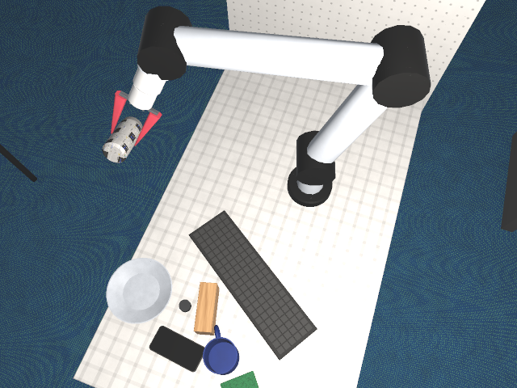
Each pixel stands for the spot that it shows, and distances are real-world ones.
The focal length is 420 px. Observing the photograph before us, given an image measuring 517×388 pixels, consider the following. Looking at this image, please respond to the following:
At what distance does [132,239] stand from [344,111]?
137.9 centimetres

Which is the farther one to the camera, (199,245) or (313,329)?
(199,245)

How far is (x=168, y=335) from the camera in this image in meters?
1.13

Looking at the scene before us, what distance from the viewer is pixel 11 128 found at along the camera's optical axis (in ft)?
7.42

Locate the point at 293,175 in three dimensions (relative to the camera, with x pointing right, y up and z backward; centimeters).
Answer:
(10.8, 5.6, -129.9)

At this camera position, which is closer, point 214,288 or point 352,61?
point 352,61

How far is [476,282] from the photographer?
1.90 metres

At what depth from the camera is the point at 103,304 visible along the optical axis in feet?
6.14

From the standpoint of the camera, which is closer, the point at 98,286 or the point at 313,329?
the point at 313,329

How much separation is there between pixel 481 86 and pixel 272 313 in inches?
75.96

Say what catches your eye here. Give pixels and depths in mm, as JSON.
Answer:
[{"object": "jar", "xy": [122, 140], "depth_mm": 1055}, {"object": "plate", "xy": [139, 290], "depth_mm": 1189}]

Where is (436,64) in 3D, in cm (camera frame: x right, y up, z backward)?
(54.7, 39.8, -129.6)

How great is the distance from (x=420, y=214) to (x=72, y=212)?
5.536 feet

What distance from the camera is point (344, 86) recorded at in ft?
4.86

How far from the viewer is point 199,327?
1080mm

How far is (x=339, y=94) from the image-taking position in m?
1.47

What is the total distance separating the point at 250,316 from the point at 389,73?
2.362 feet

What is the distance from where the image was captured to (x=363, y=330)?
1.14 m
